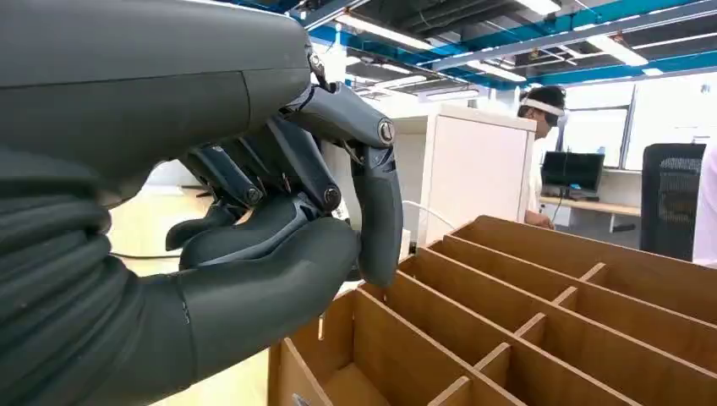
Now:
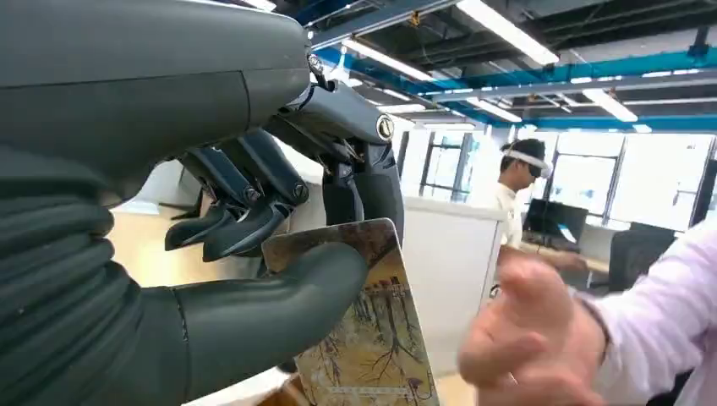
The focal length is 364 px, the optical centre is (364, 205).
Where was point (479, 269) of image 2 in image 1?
[515, 177]
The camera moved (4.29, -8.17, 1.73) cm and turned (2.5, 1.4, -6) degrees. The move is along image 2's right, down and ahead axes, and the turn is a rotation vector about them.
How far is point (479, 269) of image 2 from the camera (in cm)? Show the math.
In image 1: (515, 177)
Lens distortion: small
Corrected for the turn = (515, 177) rotated by (-2.5, -1.4, 6) degrees = (506, 208)
Shift in y = 208 - 269 = -61 px
Pixels from centre = 208 - 205 = 3 px
Depth = (focal length · move down - pixels from centre · move ahead) / shift = (364 · (-8.17) - 3 · 1.73) / (-61) = (-2973.88 - 5.19) / (-61) = -2979.07 / (-61) = 48.8 cm
